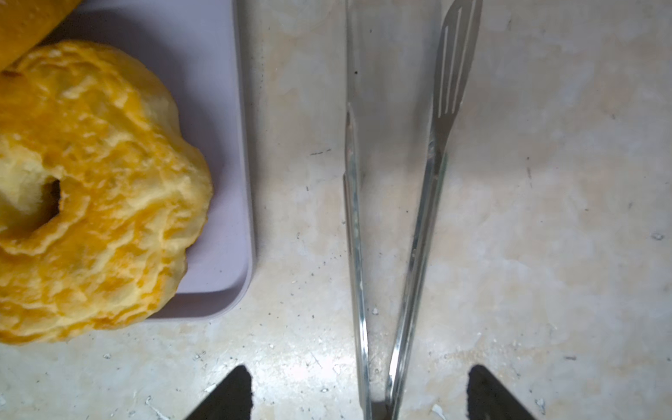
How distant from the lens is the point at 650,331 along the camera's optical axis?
0.551 feet

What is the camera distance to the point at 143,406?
0.198 metres

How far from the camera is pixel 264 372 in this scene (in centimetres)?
18.9

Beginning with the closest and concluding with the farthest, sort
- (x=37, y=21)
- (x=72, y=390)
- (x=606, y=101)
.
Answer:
(x=37, y=21) < (x=606, y=101) < (x=72, y=390)

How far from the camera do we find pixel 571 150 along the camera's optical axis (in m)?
0.161

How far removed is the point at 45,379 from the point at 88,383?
0.094 feet

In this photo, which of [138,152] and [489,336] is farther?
[489,336]

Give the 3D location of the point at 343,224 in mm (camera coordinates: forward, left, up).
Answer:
(175, -5, -8)

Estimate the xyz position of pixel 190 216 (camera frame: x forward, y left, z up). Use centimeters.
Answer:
(15.0, 7.3, -0.3)

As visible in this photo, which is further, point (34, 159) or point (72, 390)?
point (72, 390)

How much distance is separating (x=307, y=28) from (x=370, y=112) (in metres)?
0.055

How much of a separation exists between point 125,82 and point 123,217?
58 millimetres

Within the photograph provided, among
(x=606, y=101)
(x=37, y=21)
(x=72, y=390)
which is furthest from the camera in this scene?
(x=72, y=390)

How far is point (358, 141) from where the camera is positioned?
169 mm

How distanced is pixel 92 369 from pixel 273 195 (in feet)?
0.536

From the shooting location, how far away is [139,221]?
14.3cm

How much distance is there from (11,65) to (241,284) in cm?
13.8

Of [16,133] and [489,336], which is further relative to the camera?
[489,336]

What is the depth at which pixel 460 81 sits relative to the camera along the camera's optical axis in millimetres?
161

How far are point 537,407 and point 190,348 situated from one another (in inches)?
8.97

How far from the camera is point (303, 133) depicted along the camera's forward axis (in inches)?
6.72

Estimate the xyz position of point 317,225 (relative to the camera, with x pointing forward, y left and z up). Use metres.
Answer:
(0.176, 0.010, -0.009)

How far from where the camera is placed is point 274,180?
175mm
